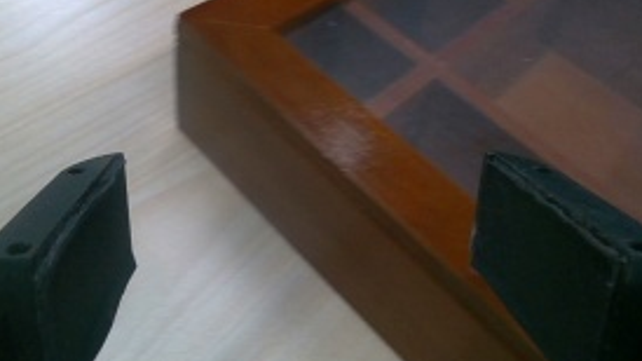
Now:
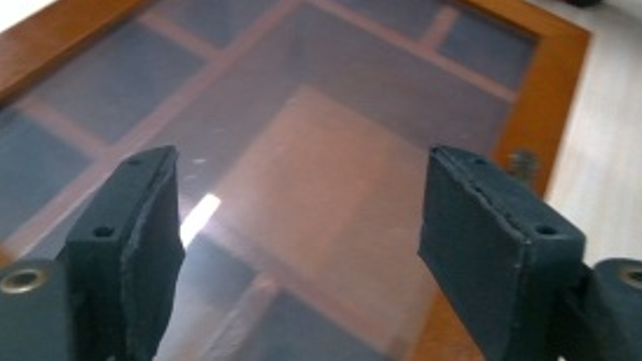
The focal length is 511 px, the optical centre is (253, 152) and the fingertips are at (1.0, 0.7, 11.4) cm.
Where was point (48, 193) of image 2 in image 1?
[384, 81]
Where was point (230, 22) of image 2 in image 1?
out of view
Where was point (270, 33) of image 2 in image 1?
out of view
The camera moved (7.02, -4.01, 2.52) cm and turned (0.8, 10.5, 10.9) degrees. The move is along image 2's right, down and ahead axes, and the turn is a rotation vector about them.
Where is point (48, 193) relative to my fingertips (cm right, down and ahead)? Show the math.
In image 1: (384, 81)
Lens distortion: small
Without the rotation = (384, 81) rotated by (-0.8, -10.5, -10.9) degrees = (274, 76)
Parallax in x = 274 - 48 = 226 px
Pixels from centre = 274 - 253 = 21 px
Depth = (focal length × move right - pixels from centre × move ahead) / parallax = (511 × 7.02 - 21 × 2.52) / 226 = (3587.22 - 52.92) / 226 = 3534.3 / 226 = 15.6 cm
Right of the camera = (x - centre x) × depth / focal length = (48 - 253) × 15.6 / 511 = -6.3 cm
Down from the camera = (y - centre y) × depth / focal length = (193 - 152) × 15.6 / 511 = 1.3 cm
Offset = (right, down, depth) - fingertips = (-6.3, 1.3, 15.6) - (1.0, 0.7, 11.4) = (-7.3, 0.6, 4.2) cm
Between the fingers? no
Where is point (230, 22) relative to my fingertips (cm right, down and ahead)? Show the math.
In image 1: out of view, so can't triangulate
Depth ≈ 22.3 cm
Right of the camera = (x - centre x) × depth / focal length = (230 - 253) × 22.3 / 511 = -1.0 cm
Down from the camera = (y - centre y) × depth / focal length = (22 - 152) × 22.3 / 511 = -5.7 cm
Offset = (right, down, depth) - fingertips = (-1.0, -5.7, 22.3) - (1.0, 0.7, 11.4) = (-2.0, -6.4, 10.9) cm
Between the fingers? no
